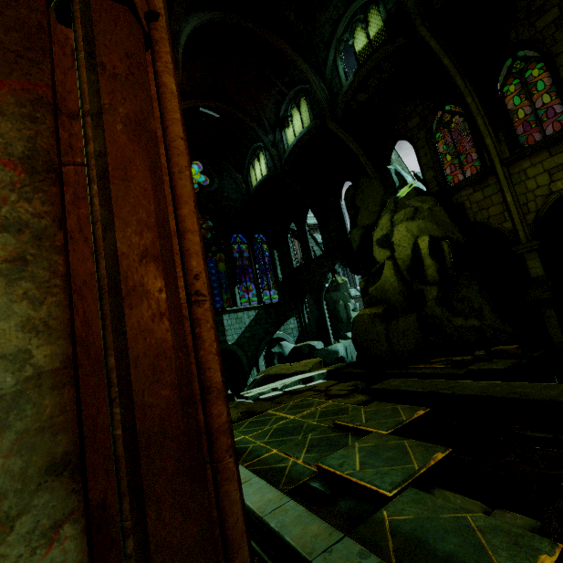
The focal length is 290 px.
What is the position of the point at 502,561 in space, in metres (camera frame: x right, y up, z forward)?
(1.39, -1.76, 1.83)

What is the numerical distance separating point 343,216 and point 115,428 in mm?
22346

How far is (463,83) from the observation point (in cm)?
1329

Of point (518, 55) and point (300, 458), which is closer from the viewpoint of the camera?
point (300, 458)

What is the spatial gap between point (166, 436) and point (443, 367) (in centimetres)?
1339

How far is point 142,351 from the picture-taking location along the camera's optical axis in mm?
836

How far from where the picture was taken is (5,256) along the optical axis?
649mm

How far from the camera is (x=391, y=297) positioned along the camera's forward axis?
14444 mm

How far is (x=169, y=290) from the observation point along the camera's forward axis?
0.93 metres

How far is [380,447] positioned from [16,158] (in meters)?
4.29

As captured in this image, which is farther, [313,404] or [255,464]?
[313,404]

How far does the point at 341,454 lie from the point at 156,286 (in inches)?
148

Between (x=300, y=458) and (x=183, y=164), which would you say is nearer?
(x=183, y=164)

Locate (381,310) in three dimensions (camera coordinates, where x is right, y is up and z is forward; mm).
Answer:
(4847, -1408, 14044)

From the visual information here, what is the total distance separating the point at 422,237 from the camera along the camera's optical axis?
13814mm

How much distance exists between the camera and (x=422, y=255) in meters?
13.6

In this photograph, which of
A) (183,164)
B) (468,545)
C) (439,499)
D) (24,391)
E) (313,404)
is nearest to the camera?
(24,391)

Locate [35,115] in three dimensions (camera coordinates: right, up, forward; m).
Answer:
(-0.63, 0.42, 0.75)

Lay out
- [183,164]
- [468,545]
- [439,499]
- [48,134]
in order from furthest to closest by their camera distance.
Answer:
[439,499]
[468,545]
[183,164]
[48,134]

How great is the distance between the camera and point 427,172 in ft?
52.8

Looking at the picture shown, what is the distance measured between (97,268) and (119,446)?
1.66 feet

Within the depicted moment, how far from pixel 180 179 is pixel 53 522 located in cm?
107

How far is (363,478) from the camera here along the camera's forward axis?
3074mm
